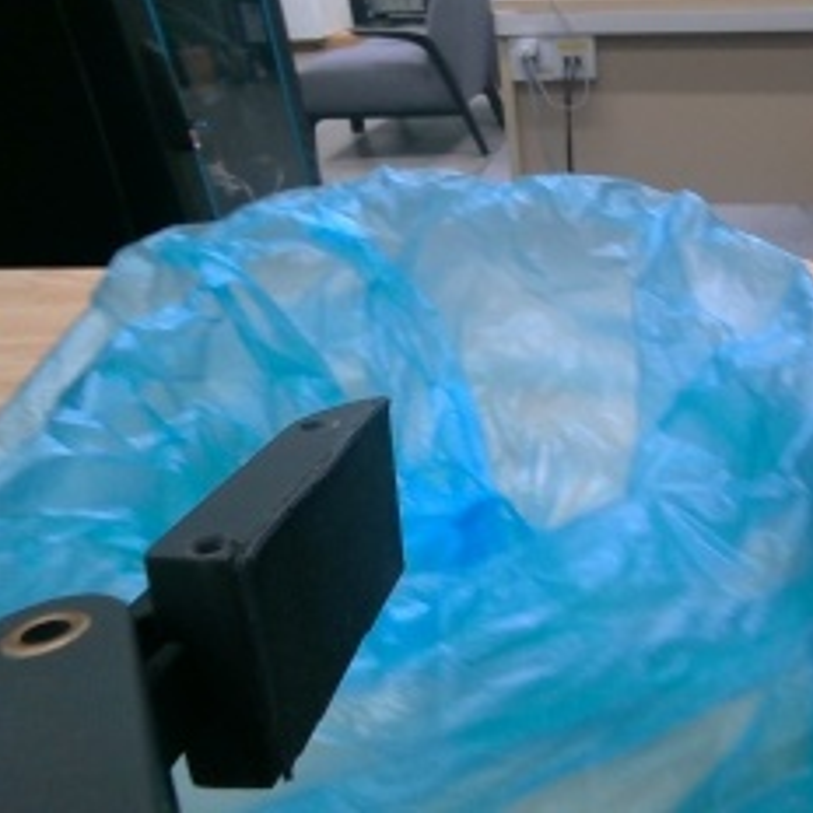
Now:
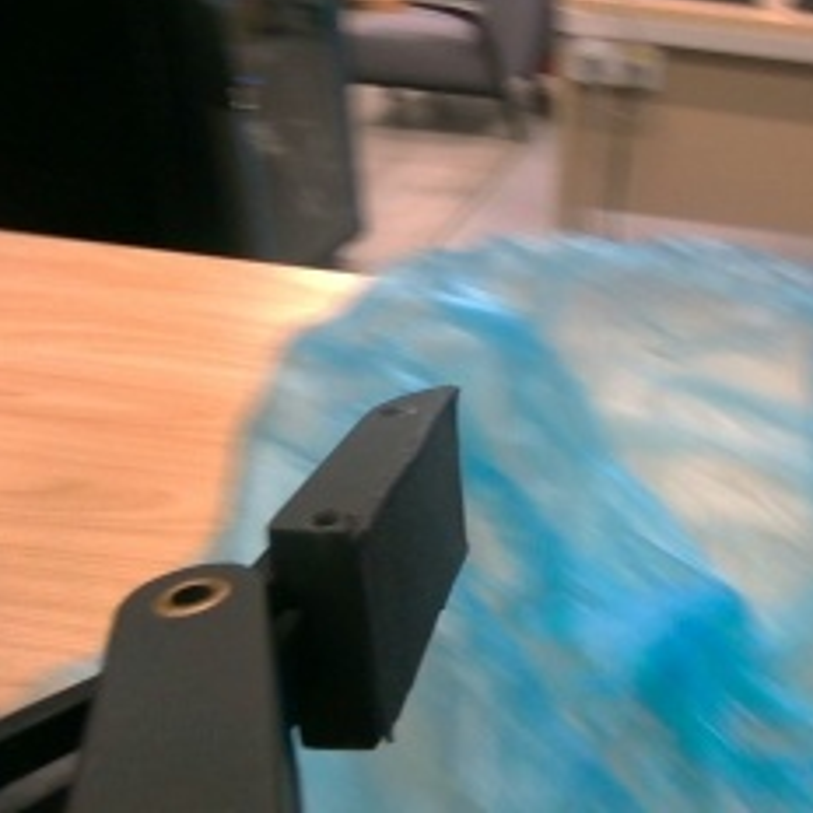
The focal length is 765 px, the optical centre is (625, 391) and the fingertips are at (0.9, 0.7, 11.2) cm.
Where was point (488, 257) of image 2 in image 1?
[355, 189]
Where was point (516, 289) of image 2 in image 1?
[379, 215]
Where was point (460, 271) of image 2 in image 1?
[323, 197]
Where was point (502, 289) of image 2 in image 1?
[363, 213]
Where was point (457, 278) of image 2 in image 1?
[317, 201]
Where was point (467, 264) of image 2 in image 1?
[333, 194]
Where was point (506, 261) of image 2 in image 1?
[372, 191]
